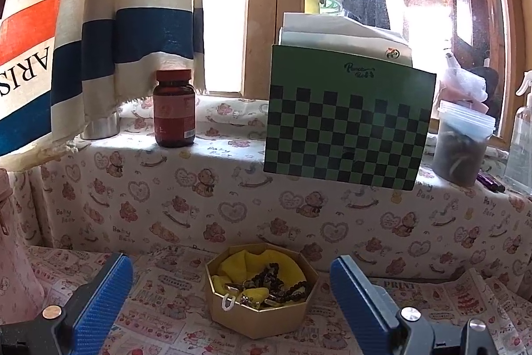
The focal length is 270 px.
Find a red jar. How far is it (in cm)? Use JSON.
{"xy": [174, 107], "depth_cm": 33.0}
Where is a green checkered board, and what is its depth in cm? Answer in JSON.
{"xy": [345, 134], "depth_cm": 25.0}
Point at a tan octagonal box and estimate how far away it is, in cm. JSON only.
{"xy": [261, 311], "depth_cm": 22.7}
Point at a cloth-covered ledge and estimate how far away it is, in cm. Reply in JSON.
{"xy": [274, 196], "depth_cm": 32.0}
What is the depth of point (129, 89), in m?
0.297
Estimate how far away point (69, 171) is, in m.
0.391
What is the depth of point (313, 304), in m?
0.287
